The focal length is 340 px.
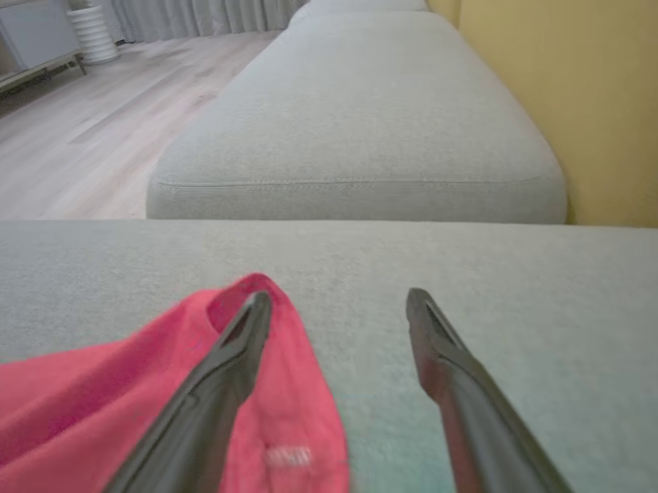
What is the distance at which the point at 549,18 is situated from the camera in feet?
1.680

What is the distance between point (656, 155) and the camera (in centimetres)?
31.7

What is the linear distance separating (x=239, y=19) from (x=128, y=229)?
133.62 inches

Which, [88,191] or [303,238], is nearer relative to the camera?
[303,238]

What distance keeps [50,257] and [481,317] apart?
0.321m

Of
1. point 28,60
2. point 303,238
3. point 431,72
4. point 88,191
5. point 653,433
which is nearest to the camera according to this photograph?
point 653,433

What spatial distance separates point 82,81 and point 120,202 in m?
1.852

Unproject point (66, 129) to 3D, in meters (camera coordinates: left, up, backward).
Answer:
(1.229, 0.546, -1.613)

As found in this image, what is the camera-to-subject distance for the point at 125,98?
6.247ft

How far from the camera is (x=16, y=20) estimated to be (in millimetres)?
1911

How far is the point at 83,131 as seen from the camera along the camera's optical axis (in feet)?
5.129

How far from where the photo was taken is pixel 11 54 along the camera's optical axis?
1.925 metres

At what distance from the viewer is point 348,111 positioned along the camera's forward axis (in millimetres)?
477

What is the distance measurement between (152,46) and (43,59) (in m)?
1.077

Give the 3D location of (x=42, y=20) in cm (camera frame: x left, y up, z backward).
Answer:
(172.4, 136.1, -206.9)

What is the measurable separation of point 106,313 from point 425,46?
0.783m

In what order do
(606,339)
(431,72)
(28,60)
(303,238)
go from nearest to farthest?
1. (606,339)
2. (303,238)
3. (431,72)
4. (28,60)

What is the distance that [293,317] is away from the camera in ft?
0.605

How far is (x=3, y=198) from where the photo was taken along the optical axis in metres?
1.160

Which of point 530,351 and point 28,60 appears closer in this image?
point 530,351

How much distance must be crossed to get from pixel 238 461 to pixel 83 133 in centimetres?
187.4

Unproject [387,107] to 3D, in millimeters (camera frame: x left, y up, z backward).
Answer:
(-80, 190, -479)

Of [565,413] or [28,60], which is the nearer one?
[565,413]
